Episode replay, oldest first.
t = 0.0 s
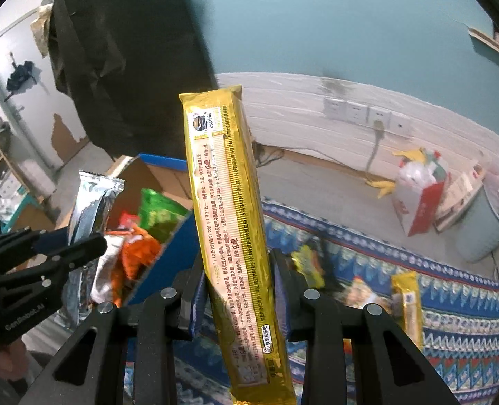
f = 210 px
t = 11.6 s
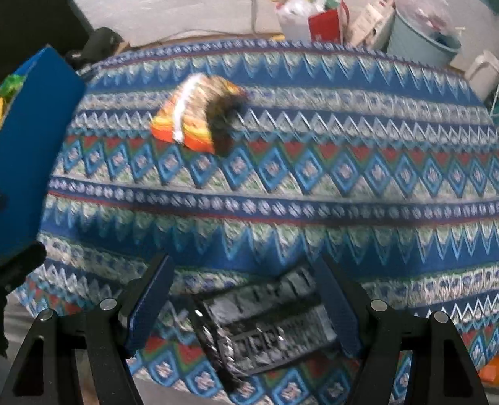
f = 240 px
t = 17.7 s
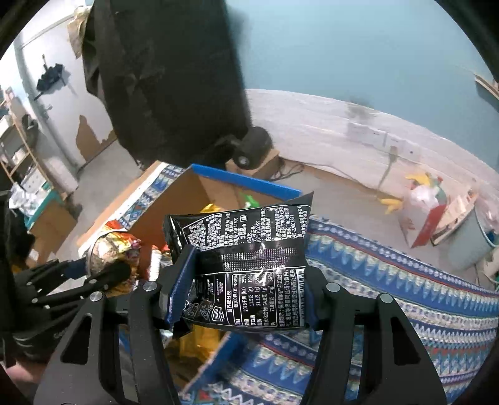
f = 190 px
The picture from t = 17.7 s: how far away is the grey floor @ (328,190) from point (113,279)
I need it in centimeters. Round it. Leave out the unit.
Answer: 90
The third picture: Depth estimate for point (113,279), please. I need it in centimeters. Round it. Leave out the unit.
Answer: 13
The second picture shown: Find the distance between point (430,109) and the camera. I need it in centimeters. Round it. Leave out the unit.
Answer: 21
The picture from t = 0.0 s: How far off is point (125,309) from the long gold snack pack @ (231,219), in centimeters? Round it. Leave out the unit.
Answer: 6
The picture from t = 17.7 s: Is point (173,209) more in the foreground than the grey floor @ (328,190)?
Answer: yes
